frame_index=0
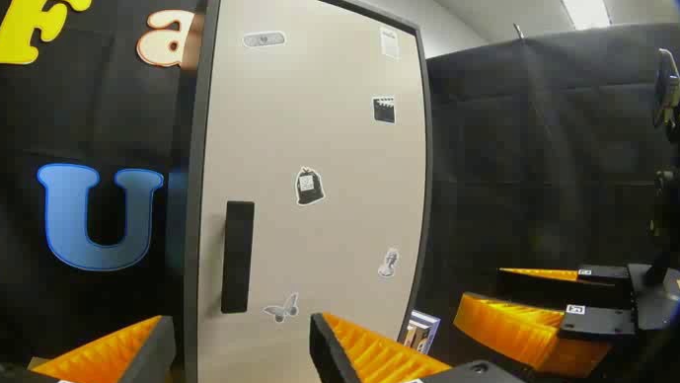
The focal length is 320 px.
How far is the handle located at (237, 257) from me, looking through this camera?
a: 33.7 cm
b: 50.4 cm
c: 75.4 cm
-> a
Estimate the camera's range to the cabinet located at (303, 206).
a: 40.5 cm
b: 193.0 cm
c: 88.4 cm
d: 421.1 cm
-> a
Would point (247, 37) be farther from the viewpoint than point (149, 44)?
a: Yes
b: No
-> b
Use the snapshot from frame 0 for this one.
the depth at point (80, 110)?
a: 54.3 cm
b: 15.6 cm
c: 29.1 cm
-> a
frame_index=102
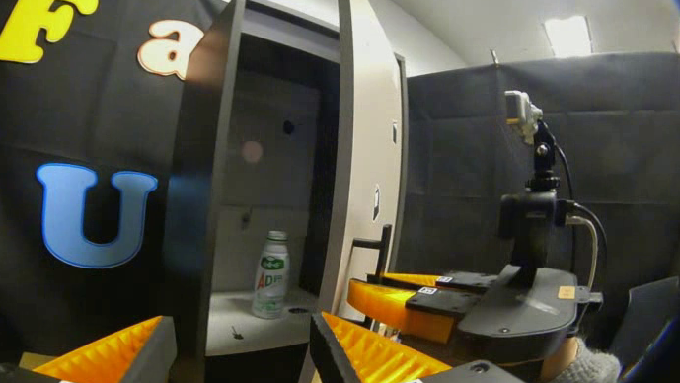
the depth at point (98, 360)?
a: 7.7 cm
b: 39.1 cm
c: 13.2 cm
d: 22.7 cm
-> a
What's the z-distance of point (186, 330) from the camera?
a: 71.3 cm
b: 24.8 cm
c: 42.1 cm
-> c
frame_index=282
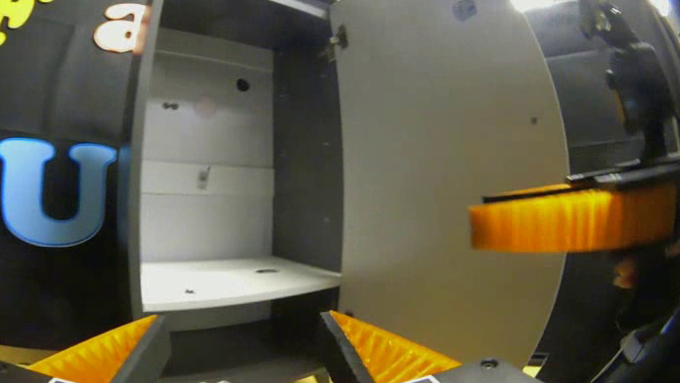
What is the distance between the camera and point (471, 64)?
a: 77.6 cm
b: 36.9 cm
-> b
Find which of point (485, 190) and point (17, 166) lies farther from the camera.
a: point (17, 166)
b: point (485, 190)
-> a
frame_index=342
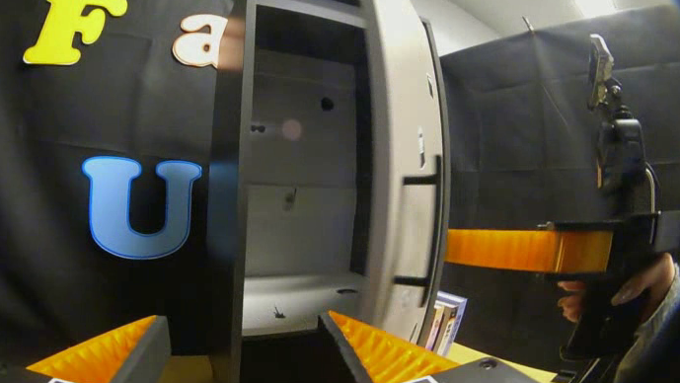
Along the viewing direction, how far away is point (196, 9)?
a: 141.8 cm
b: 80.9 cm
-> b
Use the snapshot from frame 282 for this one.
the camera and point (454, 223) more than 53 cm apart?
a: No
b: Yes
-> a
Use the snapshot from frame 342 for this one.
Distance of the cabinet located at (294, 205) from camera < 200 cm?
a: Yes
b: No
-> a
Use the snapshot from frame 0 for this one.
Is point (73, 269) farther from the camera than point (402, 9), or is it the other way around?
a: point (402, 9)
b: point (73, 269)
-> a
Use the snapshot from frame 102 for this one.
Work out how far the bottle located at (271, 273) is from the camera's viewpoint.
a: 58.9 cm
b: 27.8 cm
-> a
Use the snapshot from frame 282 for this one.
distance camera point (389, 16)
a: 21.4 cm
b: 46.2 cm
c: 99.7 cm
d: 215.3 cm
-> b
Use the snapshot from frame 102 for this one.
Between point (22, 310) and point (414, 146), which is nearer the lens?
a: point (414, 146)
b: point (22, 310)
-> b
